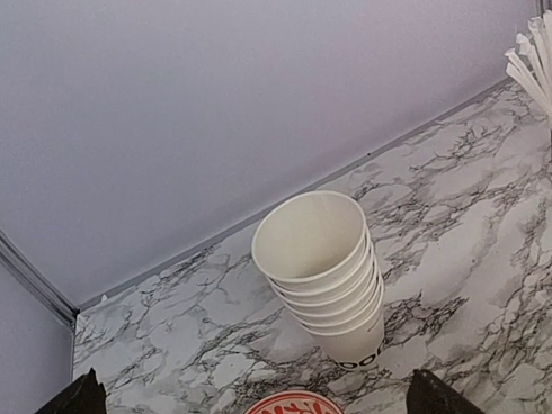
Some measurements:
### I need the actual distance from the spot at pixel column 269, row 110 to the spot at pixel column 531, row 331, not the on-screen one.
47.3 cm.

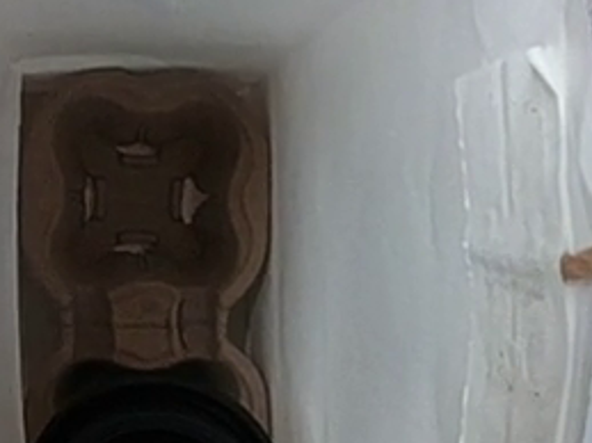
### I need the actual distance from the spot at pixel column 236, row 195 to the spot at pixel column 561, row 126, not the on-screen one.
22.4 cm.

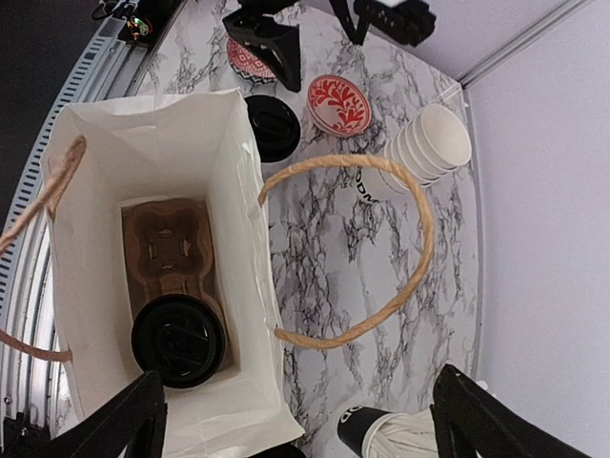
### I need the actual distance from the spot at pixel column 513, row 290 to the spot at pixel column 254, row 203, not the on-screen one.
59.6 cm.

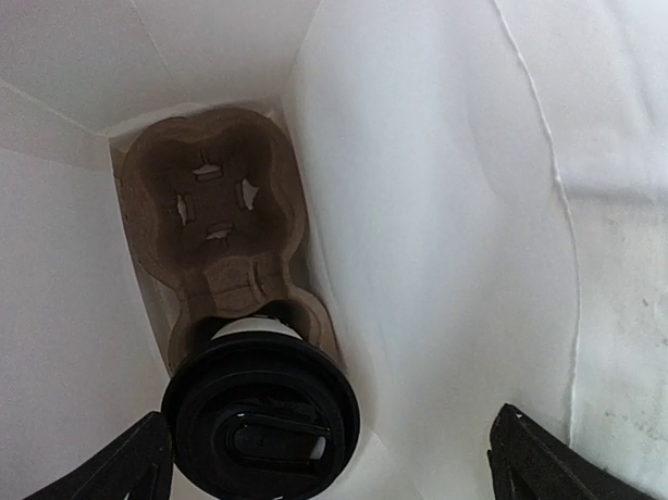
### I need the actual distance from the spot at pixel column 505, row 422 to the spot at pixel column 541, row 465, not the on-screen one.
2.1 cm.

